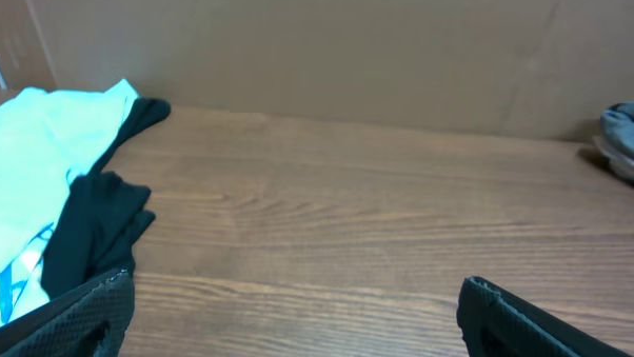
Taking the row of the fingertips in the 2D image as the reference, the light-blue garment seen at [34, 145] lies above it.
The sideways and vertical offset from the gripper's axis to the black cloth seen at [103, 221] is 18 centimetres left and 11 centimetres down.
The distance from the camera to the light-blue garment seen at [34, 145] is 39 centimetres.
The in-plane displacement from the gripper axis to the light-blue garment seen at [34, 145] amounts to 30 centimetres left and 8 centimetres down.
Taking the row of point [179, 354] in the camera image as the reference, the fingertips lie above it.
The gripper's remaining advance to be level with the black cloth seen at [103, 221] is 19 centimetres.
